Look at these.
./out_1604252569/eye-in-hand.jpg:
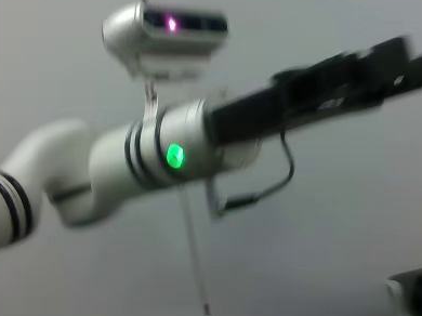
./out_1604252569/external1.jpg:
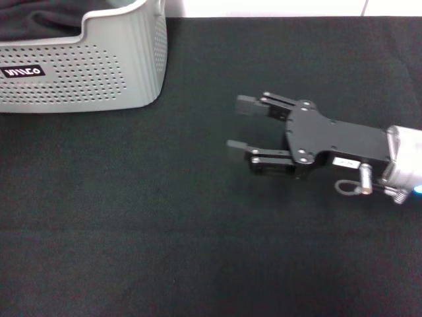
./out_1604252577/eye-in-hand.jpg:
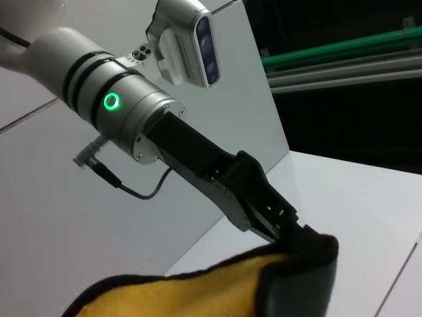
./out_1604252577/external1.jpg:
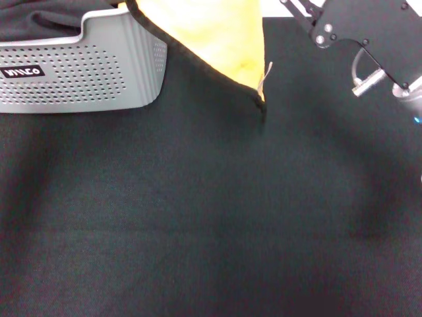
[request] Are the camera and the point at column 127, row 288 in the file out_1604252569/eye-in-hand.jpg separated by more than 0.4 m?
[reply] yes
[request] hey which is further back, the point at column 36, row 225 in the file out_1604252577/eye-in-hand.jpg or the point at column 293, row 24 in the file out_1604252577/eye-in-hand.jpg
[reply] the point at column 293, row 24 in the file out_1604252577/eye-in-hand.jpg
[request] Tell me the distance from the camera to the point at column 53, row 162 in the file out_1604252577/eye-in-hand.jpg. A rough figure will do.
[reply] 0.69 m
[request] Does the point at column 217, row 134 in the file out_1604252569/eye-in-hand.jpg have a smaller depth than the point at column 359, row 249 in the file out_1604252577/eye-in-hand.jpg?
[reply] yes
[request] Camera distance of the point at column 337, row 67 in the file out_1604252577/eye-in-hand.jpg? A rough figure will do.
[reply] 2.33 m
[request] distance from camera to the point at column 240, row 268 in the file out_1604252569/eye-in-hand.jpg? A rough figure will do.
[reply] 0.72 m
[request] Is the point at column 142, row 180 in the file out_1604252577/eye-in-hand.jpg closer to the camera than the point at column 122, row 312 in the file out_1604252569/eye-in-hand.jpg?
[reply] no
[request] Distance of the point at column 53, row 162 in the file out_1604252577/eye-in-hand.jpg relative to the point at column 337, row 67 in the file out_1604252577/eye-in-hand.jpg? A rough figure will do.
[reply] 1.97 m
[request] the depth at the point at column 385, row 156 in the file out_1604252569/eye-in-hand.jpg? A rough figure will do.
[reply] 0.77 m
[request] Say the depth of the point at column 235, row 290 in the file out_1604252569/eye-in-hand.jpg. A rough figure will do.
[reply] 0.72 m
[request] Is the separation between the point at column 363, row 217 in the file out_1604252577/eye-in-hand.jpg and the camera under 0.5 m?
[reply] no
